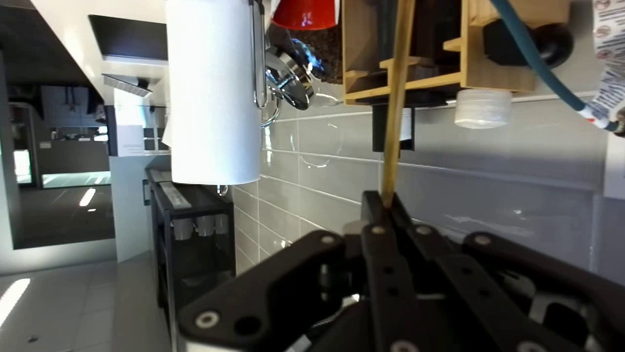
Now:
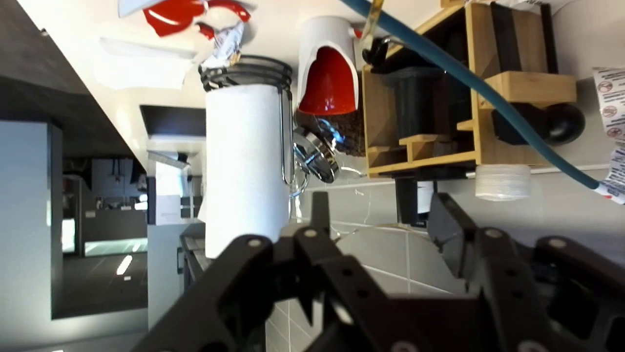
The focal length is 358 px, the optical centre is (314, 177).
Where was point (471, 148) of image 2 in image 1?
[457, 70]
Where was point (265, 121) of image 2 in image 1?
[235, 35]
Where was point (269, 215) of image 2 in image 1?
[241, 139]
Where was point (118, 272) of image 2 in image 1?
[81, 204]
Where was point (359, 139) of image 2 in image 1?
[336, 63]
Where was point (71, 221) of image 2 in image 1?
[24, 152]
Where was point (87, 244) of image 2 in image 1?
[44, 176]
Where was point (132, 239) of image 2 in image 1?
[93, 172]
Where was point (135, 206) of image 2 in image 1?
[95, 138]
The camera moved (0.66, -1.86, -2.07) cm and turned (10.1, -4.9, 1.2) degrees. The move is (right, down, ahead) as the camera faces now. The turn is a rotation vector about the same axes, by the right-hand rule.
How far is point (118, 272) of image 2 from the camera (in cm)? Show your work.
Match in image 1: (81, 204)
Lens distortion: small
With the camera's turn undone = (81, 204) rotated by (-10.1, 4.9, -1.2) degrees = (118, 271)
Disparity in y = 271 - 272 = -1 px, too small to triangulate
Depth ≈ 487.5 cm
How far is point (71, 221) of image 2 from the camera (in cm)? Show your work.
Match in image 1: (24, 152)
Lens distortion: small
With the camera's turn undone = (24, 152) rotated by (-10.1, 4.9, -1.2) degrees = (71, 220)
Disparity in y = 220 - 221 = -1 px, too small to triangulate
Depth ≈ 521.3 cm
